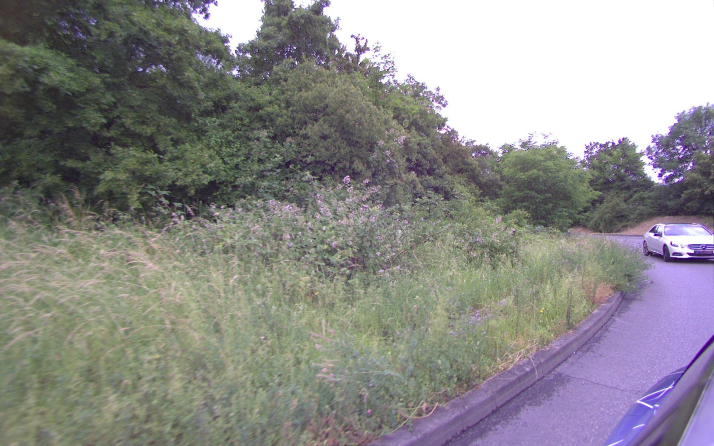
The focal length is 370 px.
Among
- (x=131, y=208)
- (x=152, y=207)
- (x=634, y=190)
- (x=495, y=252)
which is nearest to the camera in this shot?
(x=131, y=208)

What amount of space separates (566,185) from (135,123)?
54.5 feet

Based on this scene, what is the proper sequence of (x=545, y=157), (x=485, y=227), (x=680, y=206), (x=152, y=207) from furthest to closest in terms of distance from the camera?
(x=680, y=206), (x=545, y=157), (x=485, y=227), (x=152, y=207)

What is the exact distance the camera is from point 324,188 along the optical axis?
778 centimetres

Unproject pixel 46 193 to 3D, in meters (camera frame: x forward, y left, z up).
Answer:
(7.73, 6.41, 0.50)

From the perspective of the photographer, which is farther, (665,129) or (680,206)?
(665,129)

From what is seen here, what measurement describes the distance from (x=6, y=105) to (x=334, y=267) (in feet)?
21.6

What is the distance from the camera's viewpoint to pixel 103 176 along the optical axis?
6559 mm

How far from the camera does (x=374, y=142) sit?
30.6 ft

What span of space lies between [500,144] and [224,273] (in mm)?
22600

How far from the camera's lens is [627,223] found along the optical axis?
36.9 metres

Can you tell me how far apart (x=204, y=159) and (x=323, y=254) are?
4150mm

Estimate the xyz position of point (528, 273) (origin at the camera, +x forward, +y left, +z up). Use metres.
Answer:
(8.16, -3.90, -1.17)

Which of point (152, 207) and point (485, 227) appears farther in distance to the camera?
point (485, 227)

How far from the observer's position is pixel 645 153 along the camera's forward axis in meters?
42.9

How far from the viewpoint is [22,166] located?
24.6ft

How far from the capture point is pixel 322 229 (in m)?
5.95

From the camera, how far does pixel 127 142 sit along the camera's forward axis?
8482 millimetres

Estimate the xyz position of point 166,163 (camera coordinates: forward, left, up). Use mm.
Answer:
(7539, 3804, 1089)

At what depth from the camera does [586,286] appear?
23.6ft

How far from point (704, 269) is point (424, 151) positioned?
10.6 m

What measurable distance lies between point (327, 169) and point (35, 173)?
20.3ft

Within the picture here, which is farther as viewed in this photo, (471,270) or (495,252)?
(495,252)
